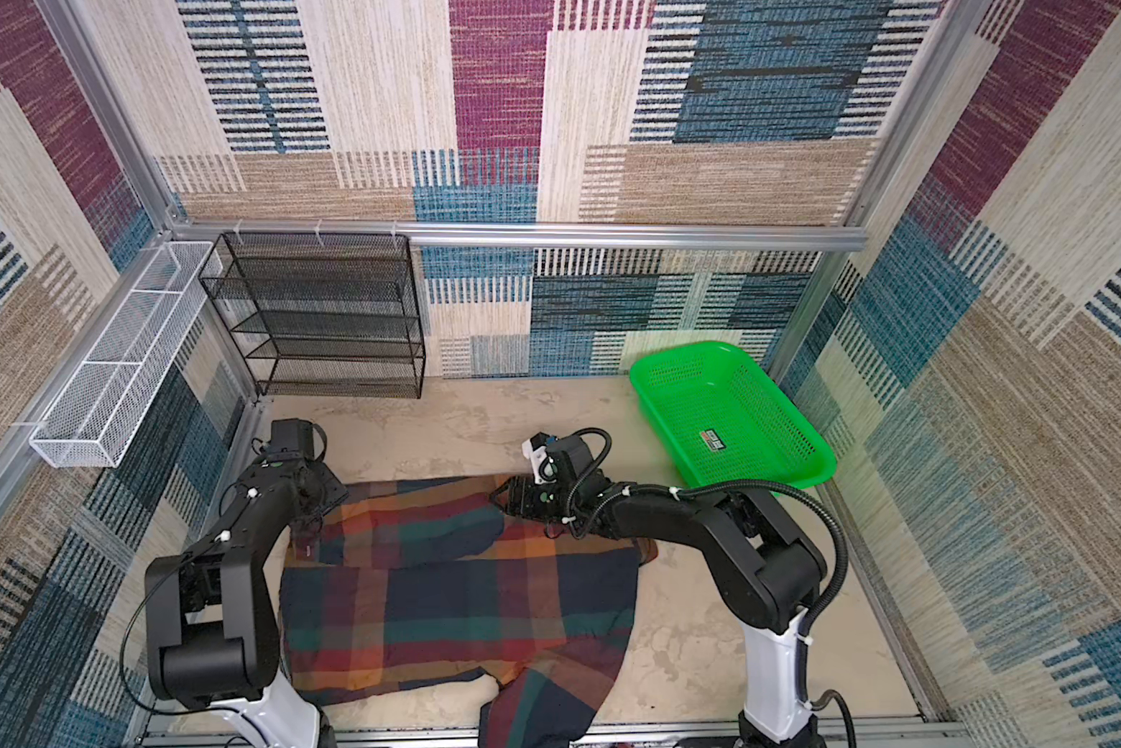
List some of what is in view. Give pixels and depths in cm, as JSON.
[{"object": "aluminium frame post", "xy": [852, 227], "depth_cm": 96.3}, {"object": "white wire mesh tray", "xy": [103, 406], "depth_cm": 73.1}, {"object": "aluminium back crossbar", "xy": [852, 235], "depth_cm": 96.3}, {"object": "black wire mesh shelf", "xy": [308, 313], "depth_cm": 112.8}]
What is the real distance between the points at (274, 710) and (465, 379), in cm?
84.3
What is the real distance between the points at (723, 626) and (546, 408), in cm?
54.5
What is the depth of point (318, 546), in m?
0.951
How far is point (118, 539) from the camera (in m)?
0.825
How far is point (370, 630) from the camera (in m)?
0.890
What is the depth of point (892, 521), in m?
0.916
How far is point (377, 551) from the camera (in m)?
0.944
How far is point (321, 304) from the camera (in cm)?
111.1
